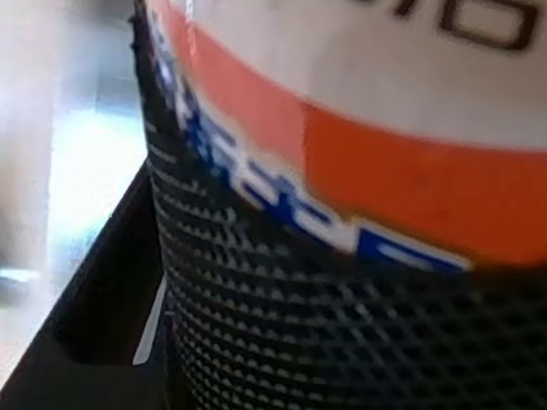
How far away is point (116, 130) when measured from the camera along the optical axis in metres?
0.388

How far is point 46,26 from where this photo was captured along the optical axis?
0.397 meters

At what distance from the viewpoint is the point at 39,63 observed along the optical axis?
407 millimetres

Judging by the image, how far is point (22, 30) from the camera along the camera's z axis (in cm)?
41.0

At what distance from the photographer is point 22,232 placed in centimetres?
41.8
